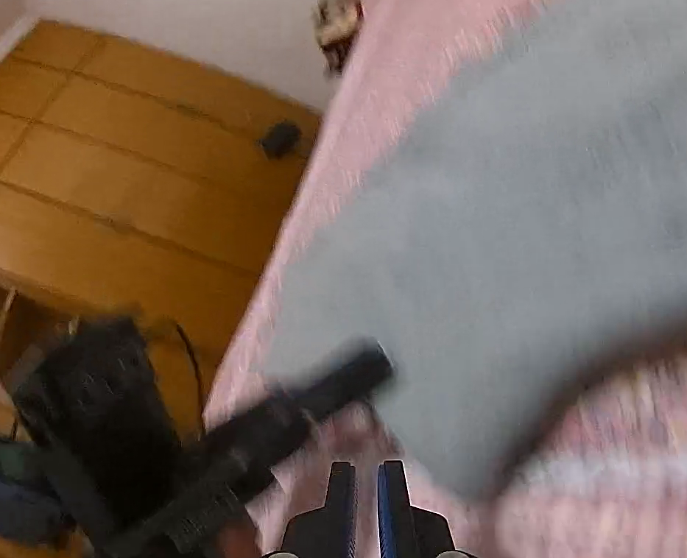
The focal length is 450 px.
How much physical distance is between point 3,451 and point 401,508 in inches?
87.64

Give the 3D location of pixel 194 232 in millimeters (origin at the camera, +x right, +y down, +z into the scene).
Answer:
(-659, -222, 1959)

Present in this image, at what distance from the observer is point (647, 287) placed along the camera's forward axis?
0.094 metres

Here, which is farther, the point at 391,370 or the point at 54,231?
the point at 54,231

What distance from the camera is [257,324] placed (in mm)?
670

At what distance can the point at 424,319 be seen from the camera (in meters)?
0.203

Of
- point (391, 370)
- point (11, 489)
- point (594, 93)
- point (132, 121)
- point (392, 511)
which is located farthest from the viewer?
point (132, 121)

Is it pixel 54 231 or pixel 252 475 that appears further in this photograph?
pixel 54 231

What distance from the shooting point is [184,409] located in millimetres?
1707

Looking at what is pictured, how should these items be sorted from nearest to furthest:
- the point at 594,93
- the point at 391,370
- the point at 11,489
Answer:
the point at 594,93 < the point at 391,370 < the point at 11,489

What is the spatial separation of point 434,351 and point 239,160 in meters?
2.188

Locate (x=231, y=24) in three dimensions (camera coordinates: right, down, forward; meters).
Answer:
(-0.613, -1.420, 2.182)

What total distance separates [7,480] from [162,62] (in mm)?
2295

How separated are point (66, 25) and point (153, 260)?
1.884m

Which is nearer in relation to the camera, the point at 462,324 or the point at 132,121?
the point at 462,324

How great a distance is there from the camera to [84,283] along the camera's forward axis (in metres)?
1.678

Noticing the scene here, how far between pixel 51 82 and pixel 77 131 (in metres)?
0.468

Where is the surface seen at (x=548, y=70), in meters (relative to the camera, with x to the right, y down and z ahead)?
(0.083, -0.091, 0.163)

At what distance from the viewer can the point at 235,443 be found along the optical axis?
0.661ft

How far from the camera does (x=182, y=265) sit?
1.878 m

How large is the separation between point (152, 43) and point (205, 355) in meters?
1.915

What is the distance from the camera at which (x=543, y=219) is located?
143 mm

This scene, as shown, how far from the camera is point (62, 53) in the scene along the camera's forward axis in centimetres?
208.3
